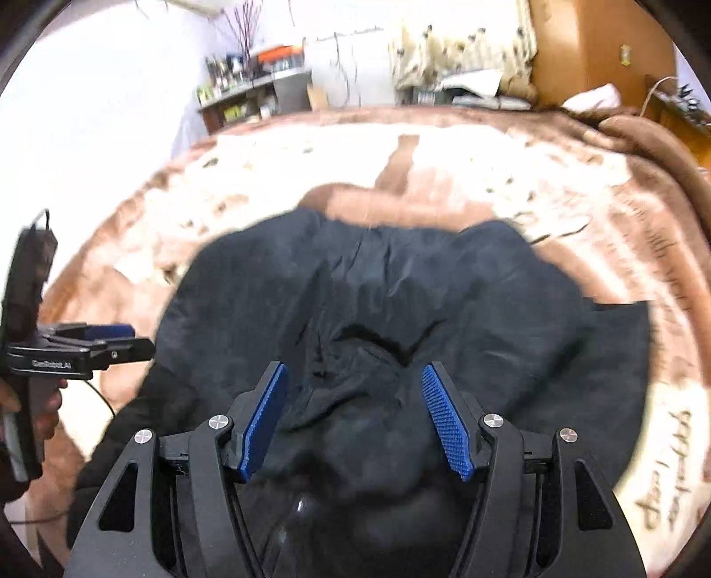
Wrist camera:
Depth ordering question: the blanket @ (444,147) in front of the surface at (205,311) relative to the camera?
Nope.
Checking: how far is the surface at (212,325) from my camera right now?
24.9 cm.
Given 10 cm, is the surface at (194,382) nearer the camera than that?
Nope.
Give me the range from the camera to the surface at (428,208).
38.1 cm.
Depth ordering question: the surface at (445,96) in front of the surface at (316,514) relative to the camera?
Nope.
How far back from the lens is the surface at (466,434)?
6.9 cm.
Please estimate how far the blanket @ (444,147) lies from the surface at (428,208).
29.3 cm.
